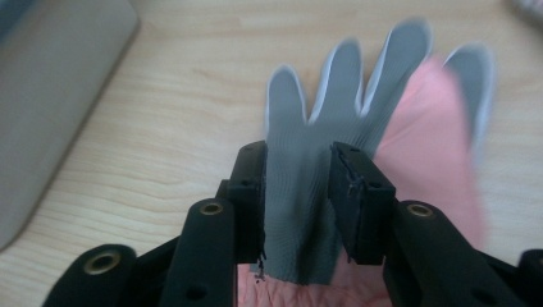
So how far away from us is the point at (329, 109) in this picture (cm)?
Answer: 16.1
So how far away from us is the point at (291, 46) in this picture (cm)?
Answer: 21.6
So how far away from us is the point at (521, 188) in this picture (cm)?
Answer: 13.2
